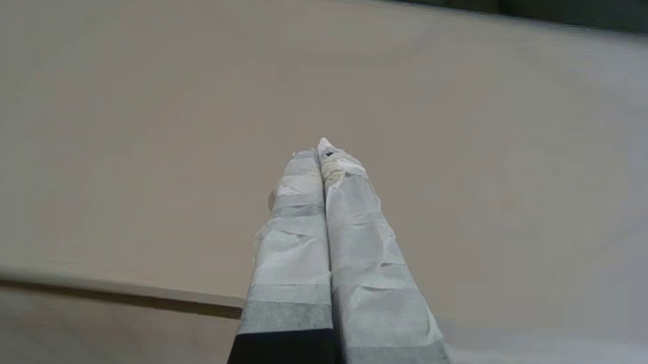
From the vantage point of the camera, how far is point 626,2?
1.319 ft

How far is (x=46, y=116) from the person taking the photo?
25.7 centimetres

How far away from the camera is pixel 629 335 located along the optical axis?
243mm

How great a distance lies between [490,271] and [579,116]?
150mm

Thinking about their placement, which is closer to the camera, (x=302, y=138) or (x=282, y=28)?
(x=302, y=138)

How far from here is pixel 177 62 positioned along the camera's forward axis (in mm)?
294

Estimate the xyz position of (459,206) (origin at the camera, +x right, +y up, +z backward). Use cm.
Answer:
(8.0, -1.5, -26.8)

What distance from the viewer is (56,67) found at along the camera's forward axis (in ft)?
0.908

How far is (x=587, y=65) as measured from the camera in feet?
1.158

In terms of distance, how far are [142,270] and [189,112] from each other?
0.108 m

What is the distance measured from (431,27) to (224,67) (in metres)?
0.168

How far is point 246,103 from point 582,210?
0.727ft

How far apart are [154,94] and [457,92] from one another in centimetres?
21.0

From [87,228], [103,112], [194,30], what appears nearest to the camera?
[87,228]

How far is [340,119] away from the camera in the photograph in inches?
11.38

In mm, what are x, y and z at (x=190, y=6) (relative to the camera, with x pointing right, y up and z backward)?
(-103, 135, -324)

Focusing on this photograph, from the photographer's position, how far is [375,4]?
1.169 ft

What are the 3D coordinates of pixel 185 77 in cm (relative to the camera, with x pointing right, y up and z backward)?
(-9.5, 7.1, -28.8)

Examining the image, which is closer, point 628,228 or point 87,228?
point 87,228

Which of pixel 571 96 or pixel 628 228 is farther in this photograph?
pixel 571 96

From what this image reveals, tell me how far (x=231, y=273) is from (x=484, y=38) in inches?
10.62

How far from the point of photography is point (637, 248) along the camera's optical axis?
0.892ft

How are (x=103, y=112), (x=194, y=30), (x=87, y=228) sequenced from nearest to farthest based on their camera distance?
1. (x=87, y=228)
2. (x=103, y=112)
3. (x=194, y=30)
